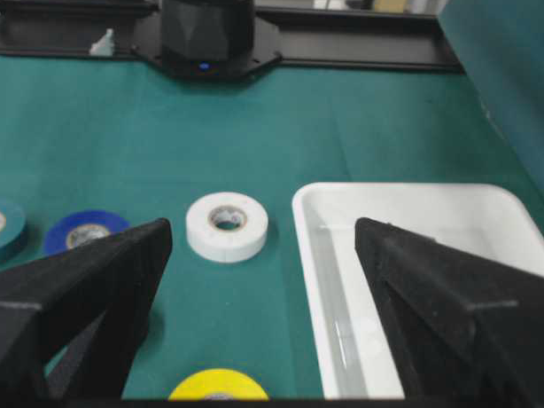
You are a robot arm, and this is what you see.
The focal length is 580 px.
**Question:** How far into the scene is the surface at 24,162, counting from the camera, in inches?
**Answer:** 23.3 in

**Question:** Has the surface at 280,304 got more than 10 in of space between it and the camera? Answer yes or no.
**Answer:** yes

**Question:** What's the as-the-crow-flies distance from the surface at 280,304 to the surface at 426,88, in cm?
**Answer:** 43.8 cm

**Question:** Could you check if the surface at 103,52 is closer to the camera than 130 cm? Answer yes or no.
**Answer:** yes

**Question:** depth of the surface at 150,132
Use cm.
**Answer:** 64.9 cm

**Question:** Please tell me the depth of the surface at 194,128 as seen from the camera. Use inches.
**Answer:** 26.1 in

